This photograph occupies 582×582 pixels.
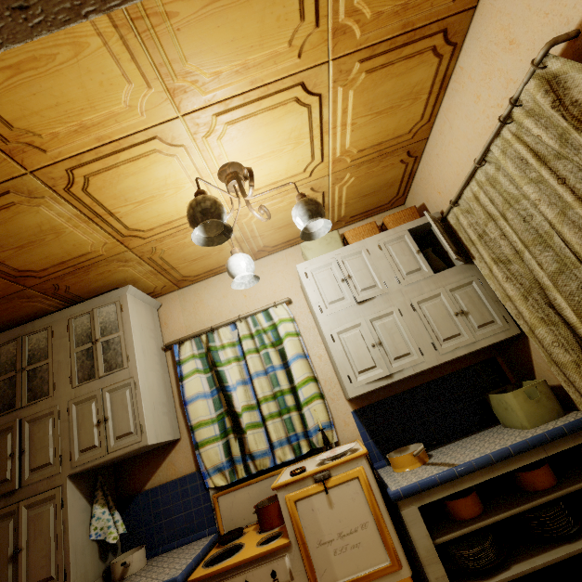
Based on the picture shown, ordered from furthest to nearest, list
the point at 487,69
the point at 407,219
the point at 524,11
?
the point at 407,219
the point at 487,69
the point at 524,11

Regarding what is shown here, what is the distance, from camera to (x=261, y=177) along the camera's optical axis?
212 centimetres

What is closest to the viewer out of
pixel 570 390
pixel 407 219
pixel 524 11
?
pixel 524 11

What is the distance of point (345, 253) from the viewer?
2.44 m

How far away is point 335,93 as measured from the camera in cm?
173

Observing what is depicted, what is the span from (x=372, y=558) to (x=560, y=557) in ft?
3.18

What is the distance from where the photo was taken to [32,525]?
6.53ft

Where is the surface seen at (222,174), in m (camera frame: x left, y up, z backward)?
(0.45, 0.76, -1.94)

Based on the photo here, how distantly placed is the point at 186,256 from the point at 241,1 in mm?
1819

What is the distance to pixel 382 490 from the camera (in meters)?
2.26

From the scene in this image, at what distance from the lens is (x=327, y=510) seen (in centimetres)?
172

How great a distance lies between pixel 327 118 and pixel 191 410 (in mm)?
2474

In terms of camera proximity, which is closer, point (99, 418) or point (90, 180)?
point (90, 180)

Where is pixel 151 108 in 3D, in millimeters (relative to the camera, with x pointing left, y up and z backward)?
(689, 905, -1468)

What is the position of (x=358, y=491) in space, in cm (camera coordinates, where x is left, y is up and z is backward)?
(-40, -117, -173)

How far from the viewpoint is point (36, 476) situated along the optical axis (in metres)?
2.11

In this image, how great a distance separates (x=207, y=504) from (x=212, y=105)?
2778mm

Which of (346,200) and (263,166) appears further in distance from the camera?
(346,200)

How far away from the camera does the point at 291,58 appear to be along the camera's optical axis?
4.88ft

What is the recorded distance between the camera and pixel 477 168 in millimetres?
1844

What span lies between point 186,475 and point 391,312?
6.93 feet

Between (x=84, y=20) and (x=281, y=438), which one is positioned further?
(x=281, y=438)

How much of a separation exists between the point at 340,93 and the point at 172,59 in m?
0.93
